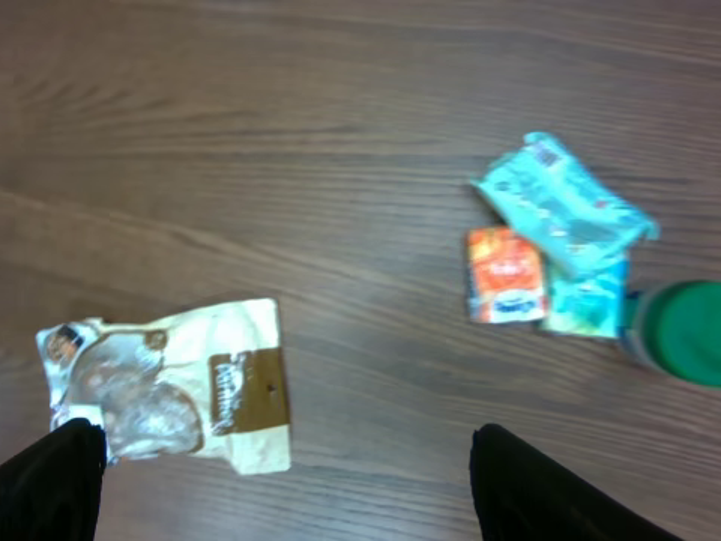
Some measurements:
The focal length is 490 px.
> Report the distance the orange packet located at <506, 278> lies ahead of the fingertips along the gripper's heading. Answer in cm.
About 26.9 cm.
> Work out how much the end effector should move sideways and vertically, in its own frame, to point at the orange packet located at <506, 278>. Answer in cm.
Right: 16.0 cm, down: 9.3 cm.
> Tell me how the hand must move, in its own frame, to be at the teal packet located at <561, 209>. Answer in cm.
Right: 19.1 cm, down: 3.7 cm, forward: 27.1 cm.
